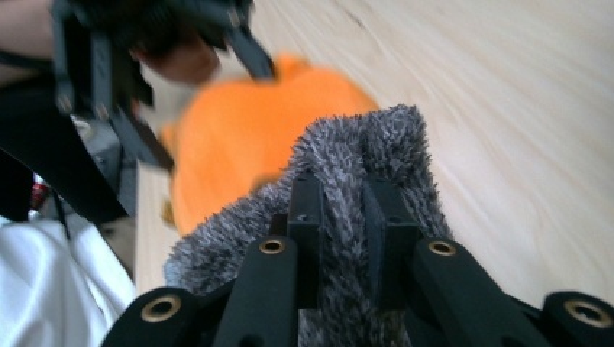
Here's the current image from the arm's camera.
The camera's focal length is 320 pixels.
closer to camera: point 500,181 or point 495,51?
point 500,181

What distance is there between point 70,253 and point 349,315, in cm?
34.0

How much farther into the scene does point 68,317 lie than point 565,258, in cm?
9.1

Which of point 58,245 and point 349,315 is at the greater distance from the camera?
point 58,245

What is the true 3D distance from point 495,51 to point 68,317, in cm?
43.3

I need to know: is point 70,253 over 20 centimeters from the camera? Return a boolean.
true

